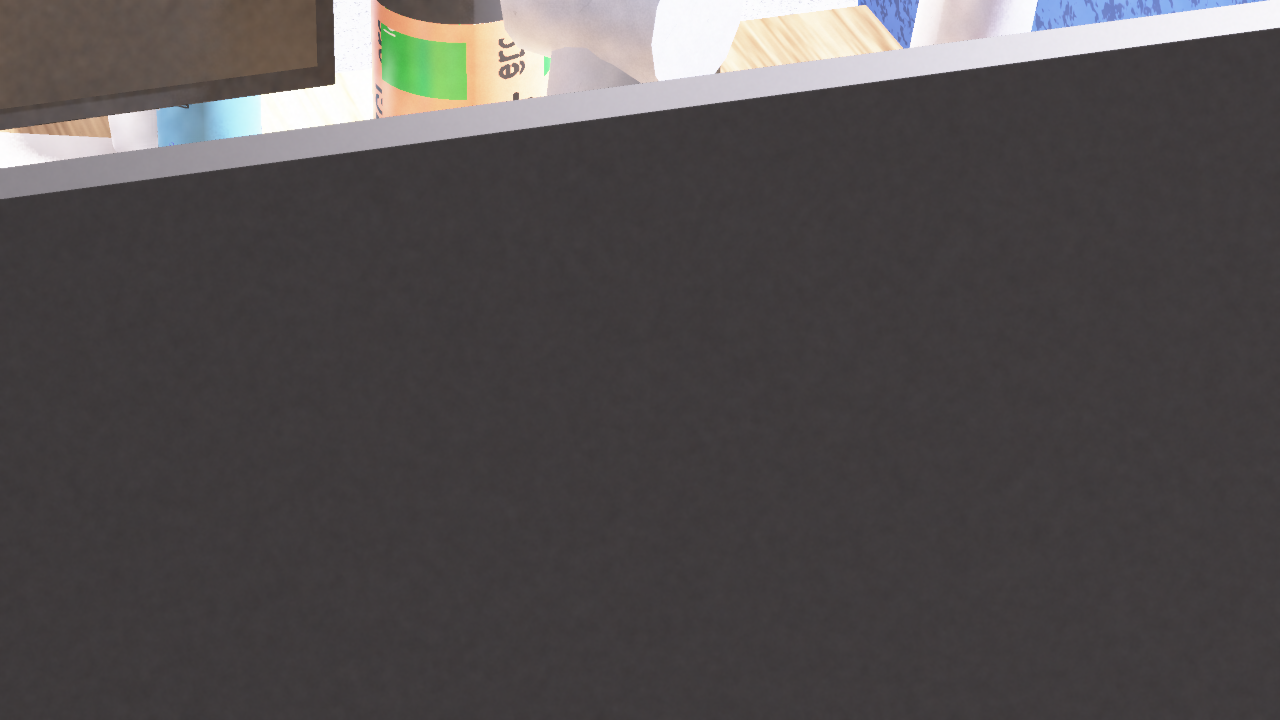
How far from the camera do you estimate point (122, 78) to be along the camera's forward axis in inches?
83.05

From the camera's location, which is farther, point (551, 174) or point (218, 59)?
point (218, 59)

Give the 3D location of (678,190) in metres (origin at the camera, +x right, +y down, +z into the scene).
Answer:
(0.012, -0.054, 1.391)

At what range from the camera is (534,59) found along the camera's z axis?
83.40 inches

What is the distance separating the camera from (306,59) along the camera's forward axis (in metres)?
2.14

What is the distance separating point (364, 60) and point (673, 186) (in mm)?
2946

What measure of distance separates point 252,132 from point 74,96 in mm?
148

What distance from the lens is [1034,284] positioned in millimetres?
1451

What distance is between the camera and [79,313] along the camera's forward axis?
1.34 metres

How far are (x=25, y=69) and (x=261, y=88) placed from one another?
0.387 ft

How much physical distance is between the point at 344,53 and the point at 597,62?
8.666 feet

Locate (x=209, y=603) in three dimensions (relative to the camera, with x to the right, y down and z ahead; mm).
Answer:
(-138, 78, 1410)

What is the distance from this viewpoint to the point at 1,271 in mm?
1329

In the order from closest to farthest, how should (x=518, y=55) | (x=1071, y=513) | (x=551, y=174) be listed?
(x=551, y=174) < (x=1071, y=513) < (x=518, y=55)

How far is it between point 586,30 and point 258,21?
1.484 ft

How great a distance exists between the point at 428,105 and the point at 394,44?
0.110 ft

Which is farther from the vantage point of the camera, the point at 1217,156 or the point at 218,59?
the point at 218,59

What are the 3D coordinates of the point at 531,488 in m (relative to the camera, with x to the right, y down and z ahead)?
(-0.035, 0.042, 1.428)

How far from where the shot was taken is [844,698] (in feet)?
4.96

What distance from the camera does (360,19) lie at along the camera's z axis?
439.3cm

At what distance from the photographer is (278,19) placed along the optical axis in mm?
2122

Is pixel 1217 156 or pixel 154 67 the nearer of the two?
pixel 1217 156

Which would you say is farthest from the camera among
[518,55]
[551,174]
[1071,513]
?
[518,55]
